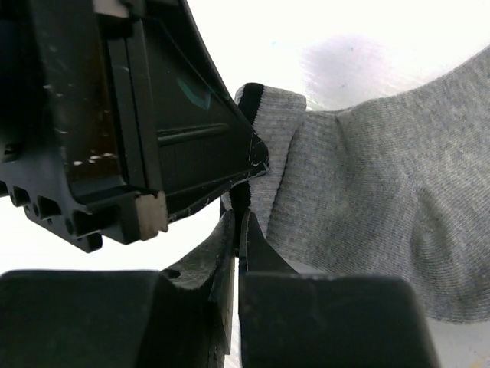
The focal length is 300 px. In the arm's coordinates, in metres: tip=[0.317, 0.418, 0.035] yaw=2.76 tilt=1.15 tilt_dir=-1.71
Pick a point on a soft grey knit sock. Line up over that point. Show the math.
Soft grey knit sock: pixel (375, 187)
Where the gripper would land: (254, 221)
Error right in the image ≈ 0.062 m
Error up in the image ≈ 0.013 m
Image right, in the arm's axes = (cos(yaw), sin(yaw)) = (cos(2.76), sin(2.76)) = (-0.928, 0.372)
Image up, in the arm's axes = (-sin(yaw), cos(yaw)) = (-0.372, -0.928)
Move = error right × image right + error up × image up = 0.062 × (-0.928, 0.372) + 0.013 × (-0.372, -0.928) = (-0.062, 0.011) m
Goal = tip + move = (0.317, 0.418) + (-0.062, 0.011) = (0.255, 0.429) m
Distance to move = √((-0.062)² + 0.011²) = 0.063 m
Lined up already (within 0.02 m)? 0.063 ≥ 0.02, so no
